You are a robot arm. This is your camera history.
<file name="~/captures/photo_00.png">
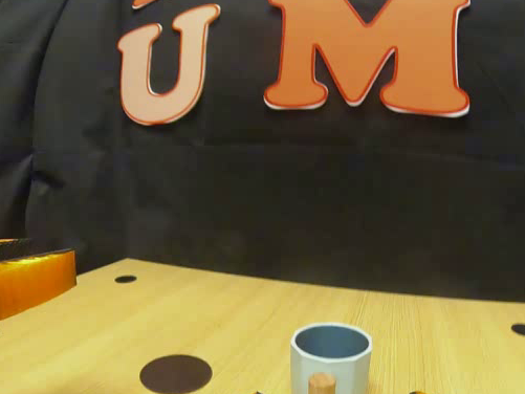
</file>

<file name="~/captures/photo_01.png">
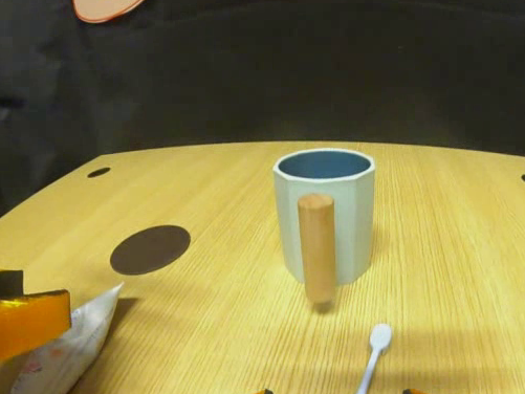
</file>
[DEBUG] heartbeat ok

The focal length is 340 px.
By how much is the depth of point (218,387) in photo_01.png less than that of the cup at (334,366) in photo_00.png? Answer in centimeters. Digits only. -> 4.8
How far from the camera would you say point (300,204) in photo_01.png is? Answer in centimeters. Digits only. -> 17.3
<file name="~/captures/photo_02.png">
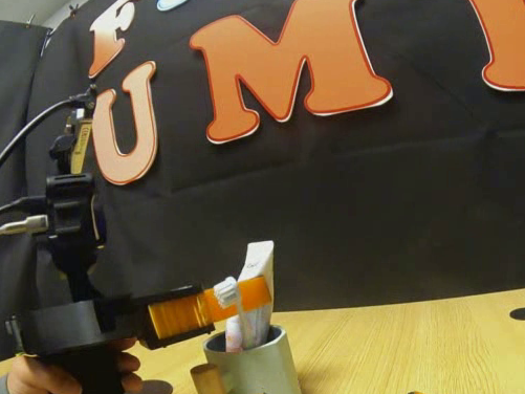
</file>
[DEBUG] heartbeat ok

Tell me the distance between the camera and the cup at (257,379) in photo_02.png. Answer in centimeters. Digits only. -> 22.1
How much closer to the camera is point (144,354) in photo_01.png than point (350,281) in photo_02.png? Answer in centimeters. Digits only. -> 36.7
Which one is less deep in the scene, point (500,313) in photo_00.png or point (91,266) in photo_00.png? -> point (500,313) in photo_00.png
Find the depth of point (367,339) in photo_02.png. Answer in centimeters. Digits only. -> 39.2
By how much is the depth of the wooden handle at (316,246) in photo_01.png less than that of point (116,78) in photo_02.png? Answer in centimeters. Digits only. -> 59.0
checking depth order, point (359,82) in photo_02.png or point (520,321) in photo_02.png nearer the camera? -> point (520,321) in photo_02.png
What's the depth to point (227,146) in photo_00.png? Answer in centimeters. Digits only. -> 65.2
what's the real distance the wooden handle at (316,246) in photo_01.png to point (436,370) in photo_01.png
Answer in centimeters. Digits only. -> 10.8
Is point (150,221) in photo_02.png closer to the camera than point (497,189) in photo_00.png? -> No.
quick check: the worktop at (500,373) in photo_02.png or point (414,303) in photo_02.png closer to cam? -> worktop at (500,373) in photo_02.png
